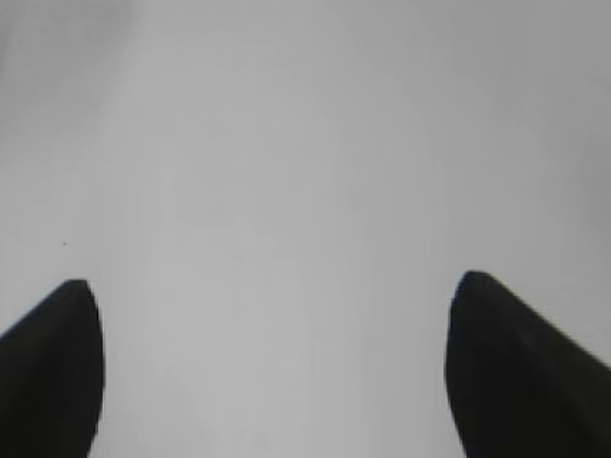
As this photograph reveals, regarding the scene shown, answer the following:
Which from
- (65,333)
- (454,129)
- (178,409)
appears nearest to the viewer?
(65,333)

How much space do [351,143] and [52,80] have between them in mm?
184

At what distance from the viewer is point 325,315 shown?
351 millimetres

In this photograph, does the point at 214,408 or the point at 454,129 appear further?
the point at 454,129

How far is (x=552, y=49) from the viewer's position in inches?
18.04

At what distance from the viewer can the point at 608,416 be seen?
0.262 feet

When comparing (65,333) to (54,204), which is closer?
(65,333)

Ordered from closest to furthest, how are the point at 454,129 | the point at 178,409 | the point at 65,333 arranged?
the point at 65,333 → the point at 178,409 → the point at 454,129

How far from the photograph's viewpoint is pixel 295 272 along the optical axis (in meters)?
0.36

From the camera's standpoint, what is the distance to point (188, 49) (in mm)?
438

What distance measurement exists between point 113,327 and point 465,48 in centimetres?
27.9

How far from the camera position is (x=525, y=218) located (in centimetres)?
38.9

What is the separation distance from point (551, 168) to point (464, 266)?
0.09m

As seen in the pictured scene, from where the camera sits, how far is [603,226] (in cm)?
39.0

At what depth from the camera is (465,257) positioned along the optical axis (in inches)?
14.71

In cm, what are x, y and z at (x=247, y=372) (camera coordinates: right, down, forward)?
(-2.7, 6.6, 33.4)

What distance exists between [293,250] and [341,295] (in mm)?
34

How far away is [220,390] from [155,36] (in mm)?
234

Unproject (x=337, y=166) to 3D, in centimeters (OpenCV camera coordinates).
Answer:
(1.8, -3.5, 39.9)

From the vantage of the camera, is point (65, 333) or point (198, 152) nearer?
point (65, 333)

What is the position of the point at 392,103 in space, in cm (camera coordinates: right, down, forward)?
(5.2, -7.6, 42.6)

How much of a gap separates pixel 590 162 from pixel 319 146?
155 millimetres

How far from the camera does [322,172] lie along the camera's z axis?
39.6 cm
